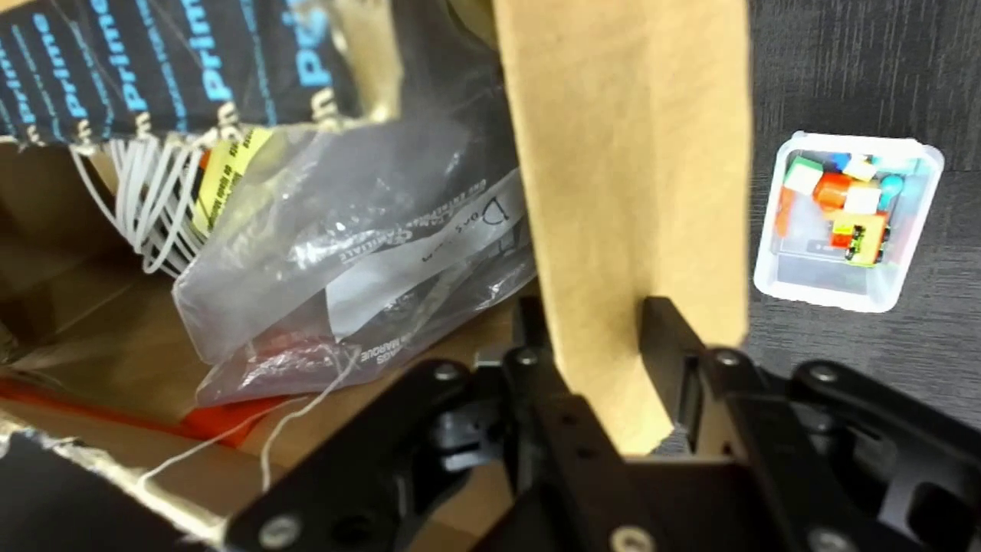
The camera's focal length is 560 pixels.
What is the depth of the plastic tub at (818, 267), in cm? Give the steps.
Real size ≈ 34.1 cm
Opposite edges: (832, 305), (864, 137)
Size in the image = √((864 - 832)² + (305 - 137)²) = 171 px
Depth = focal length · real size / size in the image = 560 · 34.1 / 171 = 111.7 cm
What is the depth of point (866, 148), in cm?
106.0
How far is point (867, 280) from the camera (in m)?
1.164
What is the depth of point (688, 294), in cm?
19.2
